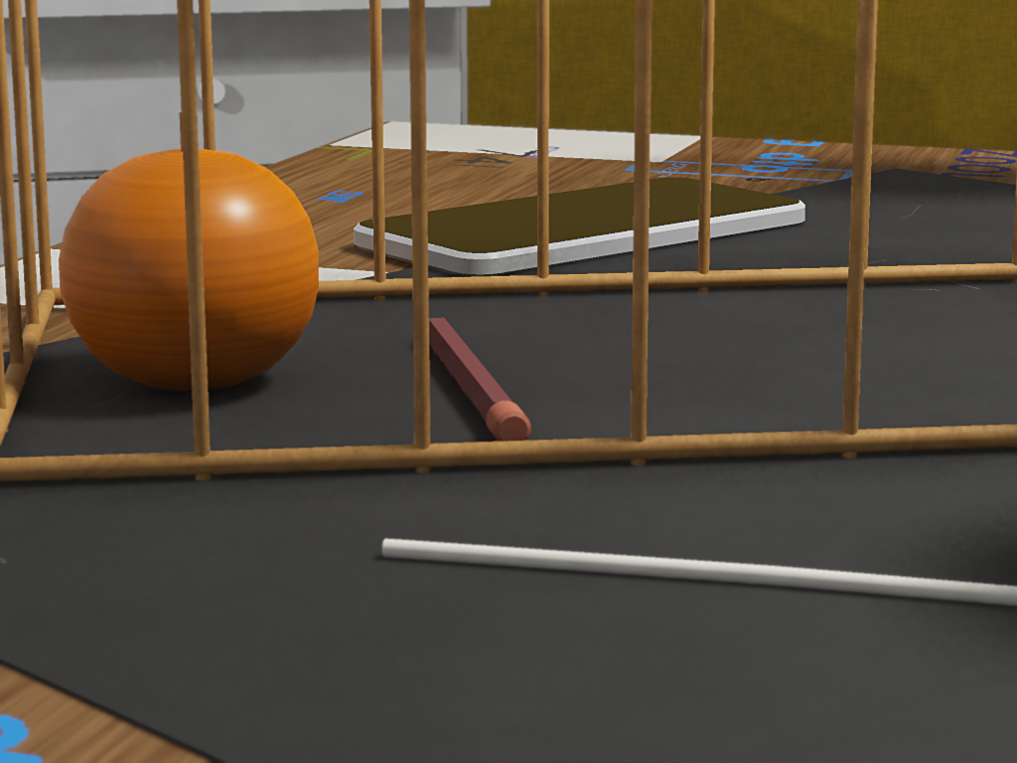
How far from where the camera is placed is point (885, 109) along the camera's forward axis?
3642mm

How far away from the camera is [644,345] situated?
52.4cm

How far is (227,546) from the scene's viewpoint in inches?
18.72

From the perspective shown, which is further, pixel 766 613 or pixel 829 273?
pixel 829 273

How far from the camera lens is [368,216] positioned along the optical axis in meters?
0.842

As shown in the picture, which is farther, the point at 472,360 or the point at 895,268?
the point at 895,268

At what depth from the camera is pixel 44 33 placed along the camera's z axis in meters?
2.256

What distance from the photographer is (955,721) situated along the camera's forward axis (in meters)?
0.386

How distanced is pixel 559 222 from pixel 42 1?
1.435 meters

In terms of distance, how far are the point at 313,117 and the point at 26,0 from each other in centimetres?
168.0

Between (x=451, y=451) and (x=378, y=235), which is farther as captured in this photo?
(x=378, y=235)

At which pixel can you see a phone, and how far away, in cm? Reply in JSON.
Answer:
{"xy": [579, 226], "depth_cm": 77.3}

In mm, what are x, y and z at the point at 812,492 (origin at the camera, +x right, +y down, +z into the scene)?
(68, 25, 511)

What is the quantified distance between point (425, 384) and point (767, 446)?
8.1 cm

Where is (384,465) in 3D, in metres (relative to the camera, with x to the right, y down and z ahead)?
(-0.028, 0.019, 0.524)

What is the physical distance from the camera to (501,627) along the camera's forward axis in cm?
43.0

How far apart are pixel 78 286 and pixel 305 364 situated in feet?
0.247

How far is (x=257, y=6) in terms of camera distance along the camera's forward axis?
2.156 meters
